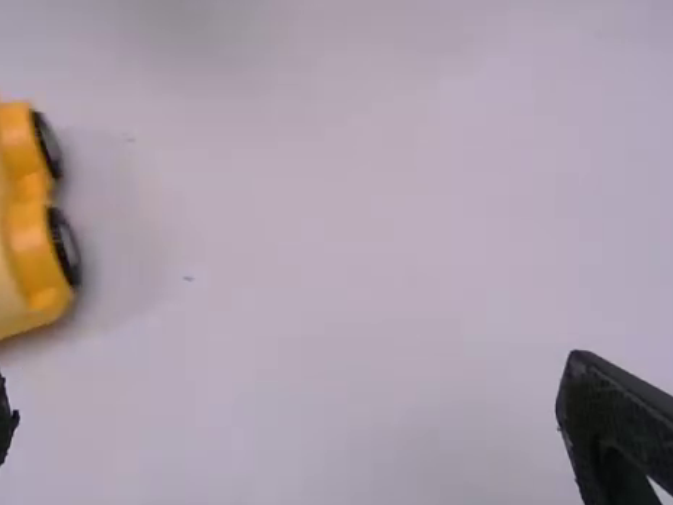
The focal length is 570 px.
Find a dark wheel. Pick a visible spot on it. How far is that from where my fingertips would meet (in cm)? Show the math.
Where the fingertips would meet: pixel (283, 387), depth: about 9.5 cm
Dark wheel: pixel (48, 142), depth: about 20.5 cm
Ahead = object depth - fingertip depth = 20.5 - 9.5 = 11.0 cm
Right of the fingertips: about -8.4 cm
Down from the fingertips: about -4.8 cm
Total distance = sqrt(ahead^2 + right^2 + down^2) = sqrt(11.0^2 + (-8.4)^2 + (-4.8)^2) = 14.6 cm
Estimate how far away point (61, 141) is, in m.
0.24
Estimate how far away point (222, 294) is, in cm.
19.0
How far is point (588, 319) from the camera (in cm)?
18.3
